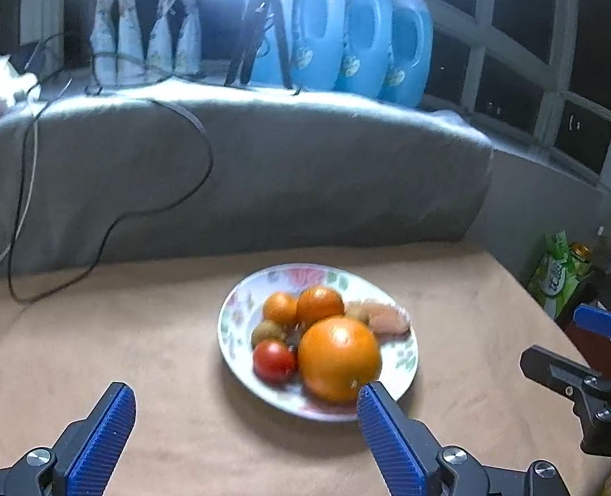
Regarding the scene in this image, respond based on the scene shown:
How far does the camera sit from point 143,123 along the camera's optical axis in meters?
0.293

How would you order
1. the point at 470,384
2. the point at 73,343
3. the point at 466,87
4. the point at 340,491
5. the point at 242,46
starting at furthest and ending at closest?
the point at 466,87 → the point at 242,46 → the point at 470,384 → the point at 73,343 → the point at 340,491

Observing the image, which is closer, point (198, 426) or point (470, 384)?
point (198, 426)

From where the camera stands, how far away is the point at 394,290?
403 mm

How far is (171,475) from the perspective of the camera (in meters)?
0.182

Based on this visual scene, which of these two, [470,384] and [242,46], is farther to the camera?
[242,46]

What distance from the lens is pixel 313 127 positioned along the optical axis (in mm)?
364

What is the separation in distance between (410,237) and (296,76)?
0.358 meters

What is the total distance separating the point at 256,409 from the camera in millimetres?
245

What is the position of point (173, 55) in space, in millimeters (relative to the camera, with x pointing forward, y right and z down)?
(675, -281, -462)

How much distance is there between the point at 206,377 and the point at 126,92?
11.65 inches

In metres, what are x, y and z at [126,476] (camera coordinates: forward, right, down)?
(0.171, -0.115, 0.152)

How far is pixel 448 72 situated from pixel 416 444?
152.4 centimetres

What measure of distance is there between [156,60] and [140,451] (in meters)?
0.774

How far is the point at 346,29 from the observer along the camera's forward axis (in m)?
0.548

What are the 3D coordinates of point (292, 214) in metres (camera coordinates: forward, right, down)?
(0.417, -0.015, -0.041)

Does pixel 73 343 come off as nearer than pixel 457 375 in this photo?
Yes

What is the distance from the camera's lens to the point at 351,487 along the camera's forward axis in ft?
0.652

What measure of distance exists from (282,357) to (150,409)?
110 mm

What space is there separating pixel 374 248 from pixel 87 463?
1.483 ft

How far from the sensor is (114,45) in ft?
1.950

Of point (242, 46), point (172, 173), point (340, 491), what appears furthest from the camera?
point (242, 46)

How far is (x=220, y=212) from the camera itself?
1.245ft
